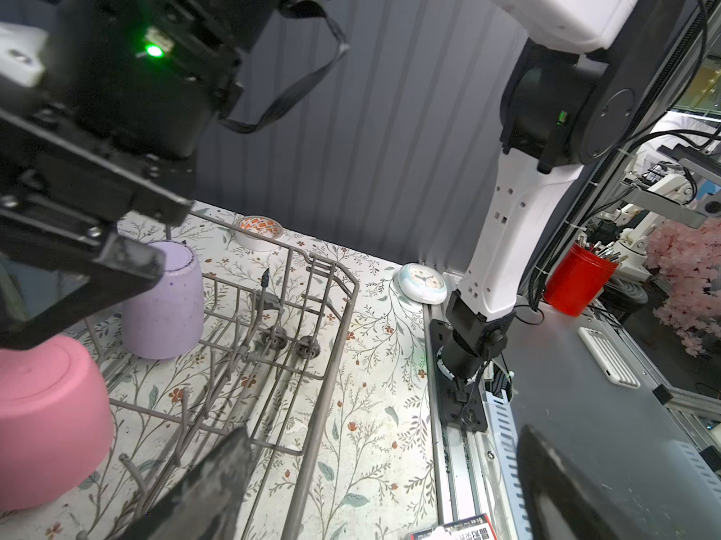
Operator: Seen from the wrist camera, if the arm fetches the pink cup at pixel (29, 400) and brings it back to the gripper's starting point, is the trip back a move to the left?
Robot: no
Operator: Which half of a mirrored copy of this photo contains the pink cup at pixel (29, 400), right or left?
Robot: right
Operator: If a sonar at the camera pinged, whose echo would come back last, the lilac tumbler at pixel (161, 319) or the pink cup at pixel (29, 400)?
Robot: the lilac tumbler
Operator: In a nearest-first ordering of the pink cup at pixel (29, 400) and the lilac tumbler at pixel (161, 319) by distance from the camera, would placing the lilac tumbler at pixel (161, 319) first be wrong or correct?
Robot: wrong
